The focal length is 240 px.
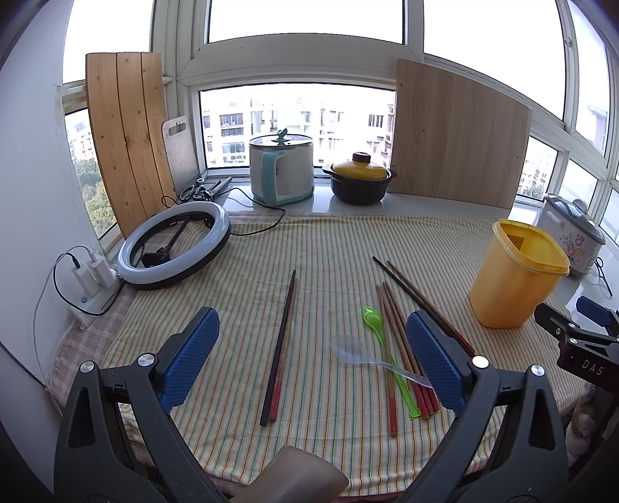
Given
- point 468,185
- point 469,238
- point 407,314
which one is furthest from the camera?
point 468,185

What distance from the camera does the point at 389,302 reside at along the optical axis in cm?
34.2

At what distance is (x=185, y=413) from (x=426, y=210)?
27.15 inches

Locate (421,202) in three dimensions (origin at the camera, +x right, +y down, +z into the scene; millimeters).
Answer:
(332, -125, 653)

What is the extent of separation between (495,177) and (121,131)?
108.6 cm

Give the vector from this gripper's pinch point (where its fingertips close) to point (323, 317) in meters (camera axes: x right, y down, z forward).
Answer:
(0.019, 0.068, 0.192)

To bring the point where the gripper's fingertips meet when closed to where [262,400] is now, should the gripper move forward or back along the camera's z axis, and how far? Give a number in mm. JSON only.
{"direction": "forward", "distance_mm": 87}

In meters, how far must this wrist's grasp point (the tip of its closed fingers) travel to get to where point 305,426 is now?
0.169

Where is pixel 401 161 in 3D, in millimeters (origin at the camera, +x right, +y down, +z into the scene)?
(267, -240, 633)

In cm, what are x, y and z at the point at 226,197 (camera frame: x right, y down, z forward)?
(-23.1, -13.0, 62.6)

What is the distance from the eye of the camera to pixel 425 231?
0.508m

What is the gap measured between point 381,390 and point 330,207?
0.446 metres

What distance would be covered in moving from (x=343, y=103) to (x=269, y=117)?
9.34 inches

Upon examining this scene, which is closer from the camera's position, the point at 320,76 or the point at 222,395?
the point at 222,395

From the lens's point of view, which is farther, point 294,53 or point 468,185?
point 468,185

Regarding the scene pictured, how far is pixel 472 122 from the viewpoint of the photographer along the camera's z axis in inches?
21.28

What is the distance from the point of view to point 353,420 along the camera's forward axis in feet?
0.660

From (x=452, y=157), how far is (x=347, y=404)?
2.351 ft

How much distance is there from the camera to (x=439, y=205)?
0.642 metres

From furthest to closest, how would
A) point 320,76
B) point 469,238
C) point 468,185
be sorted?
point 468,185 → point 320,76 → point 469,238

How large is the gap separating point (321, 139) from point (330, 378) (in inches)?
26.76

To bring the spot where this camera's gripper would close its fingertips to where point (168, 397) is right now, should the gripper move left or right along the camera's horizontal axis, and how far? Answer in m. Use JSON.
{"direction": "left", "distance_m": 0.046}

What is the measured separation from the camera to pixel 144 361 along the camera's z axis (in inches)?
2.40

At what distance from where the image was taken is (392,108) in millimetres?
636

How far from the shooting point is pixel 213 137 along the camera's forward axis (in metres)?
0.699

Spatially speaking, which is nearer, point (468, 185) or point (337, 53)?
point (337, 53)

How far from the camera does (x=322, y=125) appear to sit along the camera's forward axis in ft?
2.259
